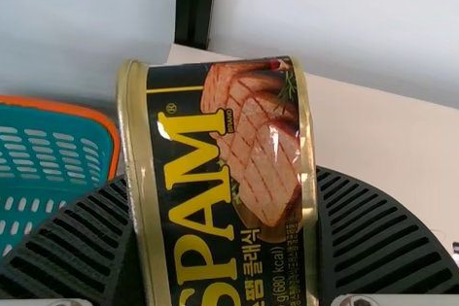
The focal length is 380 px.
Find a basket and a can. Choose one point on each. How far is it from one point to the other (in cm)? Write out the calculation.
Basket: pixel (27, 156), depth ≈ 51.8 cm
Can: pixel (216, 133), depth ≈ 9.3 cm
Difference across the image ≈ 31.2 cm
Depth difference = 51.8 − 9.3 = 42.5 cm
Straight-line distance = √(difference across the image² + depth difference²) = √(31.2² + 42.5²) = 52.7 cm
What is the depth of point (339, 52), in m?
0.53
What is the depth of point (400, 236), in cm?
9.3
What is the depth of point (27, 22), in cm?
52.0
